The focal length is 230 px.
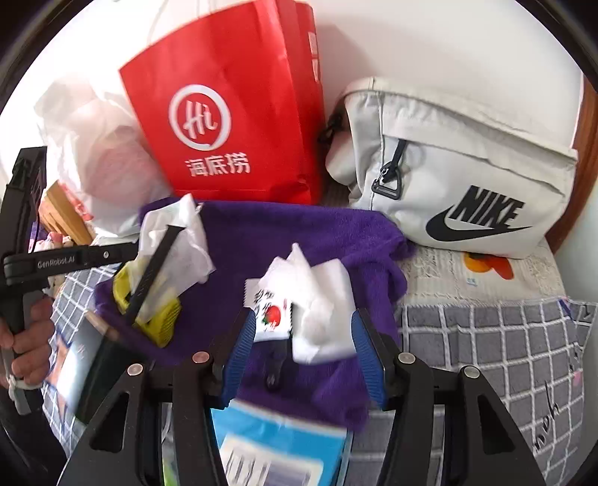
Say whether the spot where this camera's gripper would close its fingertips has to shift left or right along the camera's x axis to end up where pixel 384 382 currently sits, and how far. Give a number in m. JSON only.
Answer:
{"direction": "right", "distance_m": 0.026}

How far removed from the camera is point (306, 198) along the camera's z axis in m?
0.27

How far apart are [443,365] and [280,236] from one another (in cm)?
22.5

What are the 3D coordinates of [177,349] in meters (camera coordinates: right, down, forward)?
(-0.130, 0.098, 0.198)

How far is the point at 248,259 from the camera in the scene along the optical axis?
10.30 inches

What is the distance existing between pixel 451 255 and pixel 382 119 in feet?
0.58

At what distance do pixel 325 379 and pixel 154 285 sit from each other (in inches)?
7.90

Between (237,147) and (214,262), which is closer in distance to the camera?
(237,147)

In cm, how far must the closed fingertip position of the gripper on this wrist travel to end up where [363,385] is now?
6.7

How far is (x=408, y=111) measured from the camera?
0.17m

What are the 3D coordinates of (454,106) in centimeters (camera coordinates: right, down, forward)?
(14.1, -13.9, 14.7)

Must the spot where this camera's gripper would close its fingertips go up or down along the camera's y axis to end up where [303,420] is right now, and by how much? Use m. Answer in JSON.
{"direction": "down", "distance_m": 0.063}

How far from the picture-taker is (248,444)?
0.334 feet

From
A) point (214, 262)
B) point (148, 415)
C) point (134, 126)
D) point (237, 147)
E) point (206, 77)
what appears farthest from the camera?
point (134, 126)

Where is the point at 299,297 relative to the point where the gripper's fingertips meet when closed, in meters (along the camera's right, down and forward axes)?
(-0.004, -0.002, 0.051)

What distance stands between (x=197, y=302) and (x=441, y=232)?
0.28 m

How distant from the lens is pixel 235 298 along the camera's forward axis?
23.1 cm

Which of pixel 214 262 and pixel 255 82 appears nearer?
pixel 255 82

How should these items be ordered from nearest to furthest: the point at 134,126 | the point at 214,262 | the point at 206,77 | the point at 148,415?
the point at 148,415 < the point at 206,77 < the point at 214,262 < the point at 134,126

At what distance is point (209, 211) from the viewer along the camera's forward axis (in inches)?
11.69

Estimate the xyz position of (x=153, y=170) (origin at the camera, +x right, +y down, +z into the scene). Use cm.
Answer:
(-24.8, -13.9, 30.3)

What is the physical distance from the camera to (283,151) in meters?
0.23

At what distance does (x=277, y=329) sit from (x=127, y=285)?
0.653ft

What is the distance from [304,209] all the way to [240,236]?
0.292ft

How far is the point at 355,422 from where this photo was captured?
0.375ft

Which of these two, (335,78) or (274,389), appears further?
(335,78)

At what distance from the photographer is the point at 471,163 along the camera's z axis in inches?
6.53
